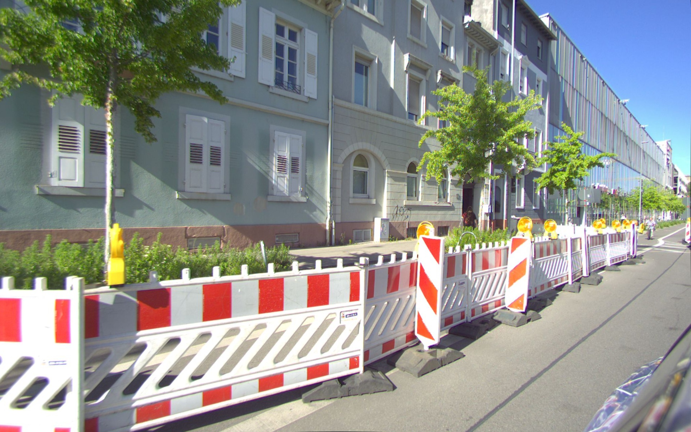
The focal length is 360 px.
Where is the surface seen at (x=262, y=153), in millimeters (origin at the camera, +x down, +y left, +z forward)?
(-1715, 2418, 10992)

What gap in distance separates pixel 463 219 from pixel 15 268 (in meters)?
14.7

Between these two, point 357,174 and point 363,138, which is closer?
point 363,138

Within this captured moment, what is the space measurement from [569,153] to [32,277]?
23.2 meters

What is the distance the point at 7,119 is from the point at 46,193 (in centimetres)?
150

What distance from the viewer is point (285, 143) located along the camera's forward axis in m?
11.5

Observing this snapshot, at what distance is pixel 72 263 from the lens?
4814 mm

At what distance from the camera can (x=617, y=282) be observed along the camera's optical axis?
7999 millimetres

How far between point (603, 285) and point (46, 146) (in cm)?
1212

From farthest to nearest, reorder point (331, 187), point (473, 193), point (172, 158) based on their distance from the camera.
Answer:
1. point (473, 193)
2. point (331, 187)
3. point (172, 158)

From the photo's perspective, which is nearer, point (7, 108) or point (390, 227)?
point (7, 108)

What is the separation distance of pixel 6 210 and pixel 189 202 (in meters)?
3.56

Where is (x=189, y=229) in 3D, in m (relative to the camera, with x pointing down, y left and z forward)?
(0.45, 4.03, 9.49)

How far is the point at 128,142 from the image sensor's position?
8.50 metres

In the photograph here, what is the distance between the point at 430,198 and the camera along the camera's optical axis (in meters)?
17.3

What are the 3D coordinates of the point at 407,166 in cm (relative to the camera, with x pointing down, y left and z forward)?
(-196, -300, 1603)

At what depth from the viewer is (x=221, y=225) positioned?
10.1 m

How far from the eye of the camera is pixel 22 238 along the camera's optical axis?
7.23m

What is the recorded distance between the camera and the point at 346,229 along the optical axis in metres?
13.7

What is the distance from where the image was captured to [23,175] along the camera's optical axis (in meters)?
7.23

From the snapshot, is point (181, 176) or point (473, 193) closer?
point (181, 176)

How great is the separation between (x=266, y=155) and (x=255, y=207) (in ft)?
5.20

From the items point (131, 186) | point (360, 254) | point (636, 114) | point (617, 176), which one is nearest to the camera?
point (131, 186)
